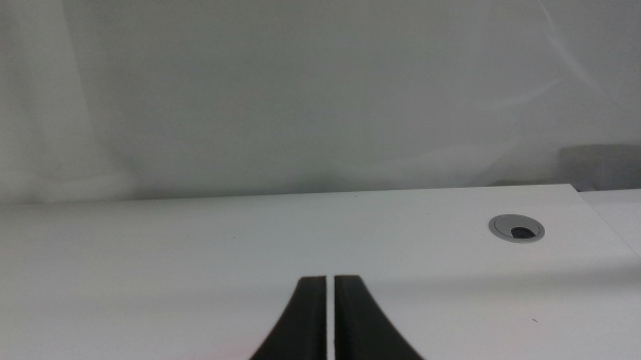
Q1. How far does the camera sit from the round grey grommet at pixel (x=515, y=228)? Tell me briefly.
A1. 0.511 metres or so.

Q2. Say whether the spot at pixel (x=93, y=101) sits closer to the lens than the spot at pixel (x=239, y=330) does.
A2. nope

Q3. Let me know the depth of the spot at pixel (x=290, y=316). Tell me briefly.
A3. Its depth is about 0.094 metres.

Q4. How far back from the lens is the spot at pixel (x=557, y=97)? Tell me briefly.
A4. I'd say 0.594 metres.

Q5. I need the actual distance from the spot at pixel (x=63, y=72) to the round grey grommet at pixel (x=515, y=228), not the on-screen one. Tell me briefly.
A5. Looks like 0.528 metres.

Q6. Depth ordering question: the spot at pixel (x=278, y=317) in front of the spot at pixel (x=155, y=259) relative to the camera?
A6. yep

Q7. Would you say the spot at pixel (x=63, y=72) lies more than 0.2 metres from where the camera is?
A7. yep

